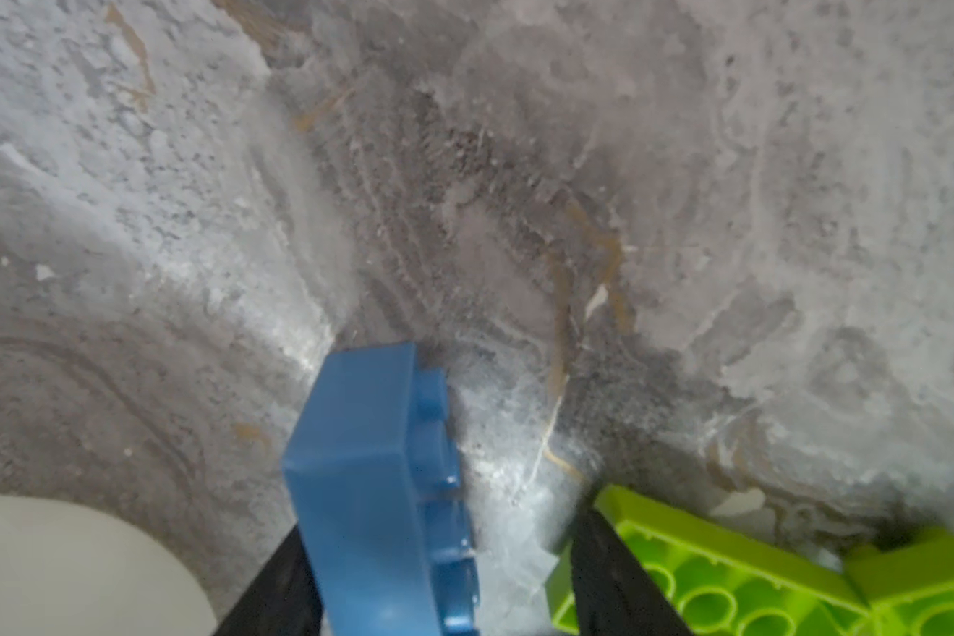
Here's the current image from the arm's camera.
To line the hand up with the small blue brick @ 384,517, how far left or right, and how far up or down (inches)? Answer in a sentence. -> The offset is 0.3in to the left and 0.8in up.
